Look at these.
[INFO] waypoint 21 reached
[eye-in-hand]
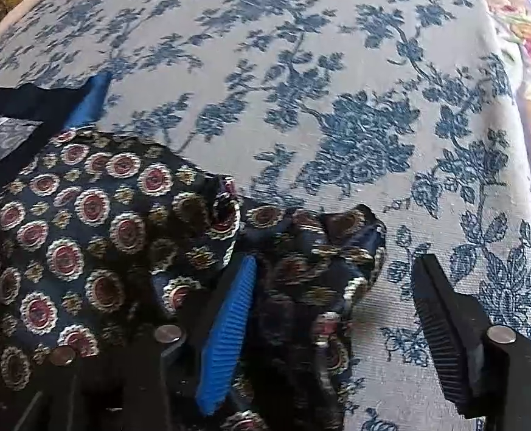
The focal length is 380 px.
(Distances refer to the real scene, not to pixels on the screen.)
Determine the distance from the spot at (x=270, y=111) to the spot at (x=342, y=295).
4.5 inches
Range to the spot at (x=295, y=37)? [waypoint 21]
9.1 inches
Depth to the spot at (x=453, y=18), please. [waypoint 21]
8.6 inches
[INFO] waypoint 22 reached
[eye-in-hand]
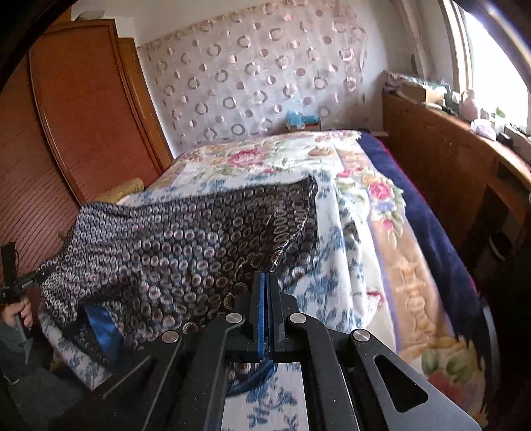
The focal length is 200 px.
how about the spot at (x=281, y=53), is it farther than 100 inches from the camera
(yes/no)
No
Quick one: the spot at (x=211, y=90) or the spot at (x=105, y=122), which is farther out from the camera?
The spot at (x=211, y=90)
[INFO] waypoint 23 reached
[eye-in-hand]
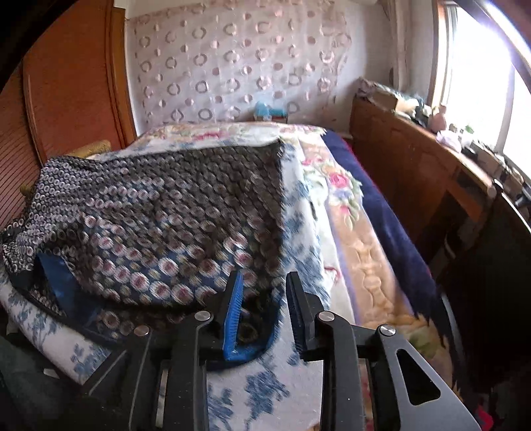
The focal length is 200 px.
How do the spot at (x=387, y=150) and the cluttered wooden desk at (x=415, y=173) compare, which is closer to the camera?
The cluttered wooden desk at (x=415, y=173)
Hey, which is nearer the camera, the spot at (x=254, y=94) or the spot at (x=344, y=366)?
The spot at (x=344, y=366)
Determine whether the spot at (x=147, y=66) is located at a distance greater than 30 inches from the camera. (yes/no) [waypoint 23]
Yes
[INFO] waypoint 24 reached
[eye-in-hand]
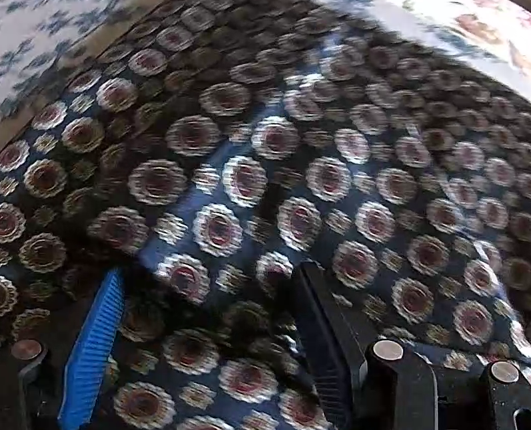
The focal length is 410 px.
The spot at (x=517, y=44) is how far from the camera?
38.1 inches
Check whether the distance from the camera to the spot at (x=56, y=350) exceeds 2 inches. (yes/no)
Yes
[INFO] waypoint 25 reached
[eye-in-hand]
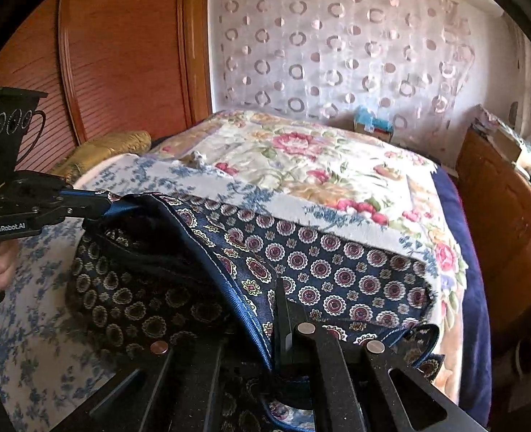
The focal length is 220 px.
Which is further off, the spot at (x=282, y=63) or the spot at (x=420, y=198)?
The spot at (x=282, y=63)
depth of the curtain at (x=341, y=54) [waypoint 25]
55.1 inches
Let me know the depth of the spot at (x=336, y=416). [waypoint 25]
1.5 inches
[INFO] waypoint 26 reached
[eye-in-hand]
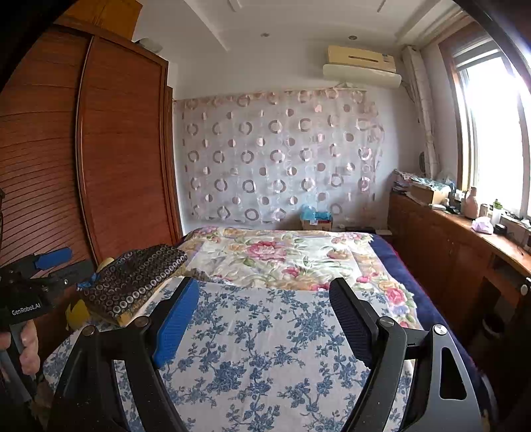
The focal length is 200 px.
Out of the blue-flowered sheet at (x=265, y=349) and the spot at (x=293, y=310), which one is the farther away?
The spot at (x=293, y=310)
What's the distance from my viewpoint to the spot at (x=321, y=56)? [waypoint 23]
57.2 inches
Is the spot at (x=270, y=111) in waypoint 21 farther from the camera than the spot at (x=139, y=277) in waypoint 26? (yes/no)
No
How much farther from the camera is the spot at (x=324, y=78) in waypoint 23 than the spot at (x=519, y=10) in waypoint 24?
20.4 inches
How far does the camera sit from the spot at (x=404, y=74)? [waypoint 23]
47.6 inches
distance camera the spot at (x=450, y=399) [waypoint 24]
2.7 inches
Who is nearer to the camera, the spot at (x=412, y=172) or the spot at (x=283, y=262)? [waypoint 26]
The spot at (x=283, y=262)
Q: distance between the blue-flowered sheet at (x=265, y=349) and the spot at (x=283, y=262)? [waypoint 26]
33.2 inches
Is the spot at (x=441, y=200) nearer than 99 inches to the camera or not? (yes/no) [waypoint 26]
Yes
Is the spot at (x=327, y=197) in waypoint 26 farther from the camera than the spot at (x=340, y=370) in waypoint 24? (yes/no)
Yes
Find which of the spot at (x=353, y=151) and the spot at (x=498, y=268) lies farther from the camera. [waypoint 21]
The spot at (x=353, y=151)
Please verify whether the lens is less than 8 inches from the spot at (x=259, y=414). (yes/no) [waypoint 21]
Yes
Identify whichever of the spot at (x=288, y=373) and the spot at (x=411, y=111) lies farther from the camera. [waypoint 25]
The spot at (x=411, y=111)
